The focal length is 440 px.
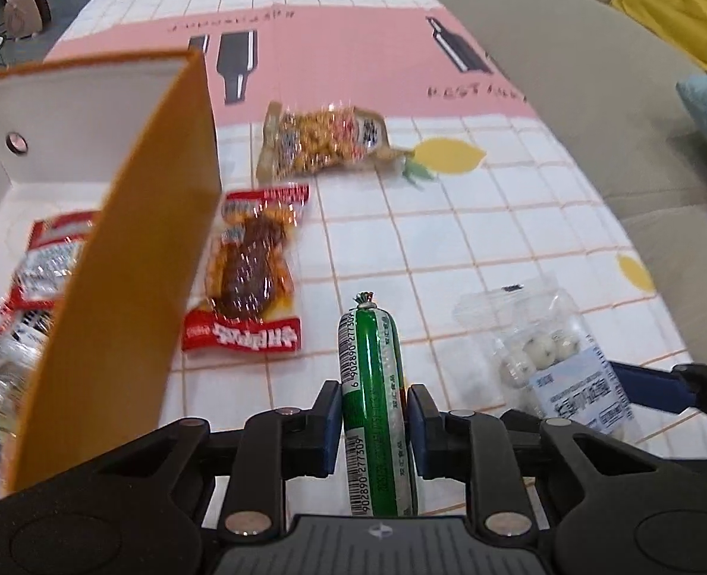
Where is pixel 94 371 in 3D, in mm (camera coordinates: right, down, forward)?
(-96, 31, 142)

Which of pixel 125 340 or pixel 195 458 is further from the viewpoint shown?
pixel 125 340

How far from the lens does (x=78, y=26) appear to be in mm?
484

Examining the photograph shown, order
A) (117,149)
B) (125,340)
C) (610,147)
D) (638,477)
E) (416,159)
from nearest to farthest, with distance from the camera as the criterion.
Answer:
(638,477)
(125,340)
(117,149)
(416,159)
(610,147)

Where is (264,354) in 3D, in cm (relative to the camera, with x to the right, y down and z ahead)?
(-5.0, 3.7, 24.1)

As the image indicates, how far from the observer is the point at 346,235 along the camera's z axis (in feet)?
0.962

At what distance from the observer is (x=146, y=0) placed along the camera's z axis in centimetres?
53.0

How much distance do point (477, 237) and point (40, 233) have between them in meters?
0.306

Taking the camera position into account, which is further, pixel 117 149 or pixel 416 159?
pixel 416 159

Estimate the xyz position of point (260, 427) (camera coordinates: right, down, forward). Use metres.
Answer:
(-0.021, 0.031, 0.095)

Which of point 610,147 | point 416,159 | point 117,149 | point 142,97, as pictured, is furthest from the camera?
point 610,147

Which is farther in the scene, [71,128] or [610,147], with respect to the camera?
[610,147]

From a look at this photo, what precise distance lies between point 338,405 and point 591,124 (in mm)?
458

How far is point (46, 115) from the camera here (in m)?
0.242

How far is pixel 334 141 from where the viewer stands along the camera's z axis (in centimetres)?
31.4

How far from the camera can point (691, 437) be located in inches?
8.84

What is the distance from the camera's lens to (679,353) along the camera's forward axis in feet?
0.858

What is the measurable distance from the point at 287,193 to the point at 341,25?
0.320m

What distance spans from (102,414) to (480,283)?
23.1 centimetres

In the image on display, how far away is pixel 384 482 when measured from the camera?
12.5 centimetres

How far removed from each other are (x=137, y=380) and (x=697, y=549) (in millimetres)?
205

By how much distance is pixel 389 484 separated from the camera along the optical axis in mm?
125

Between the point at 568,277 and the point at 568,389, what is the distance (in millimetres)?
144
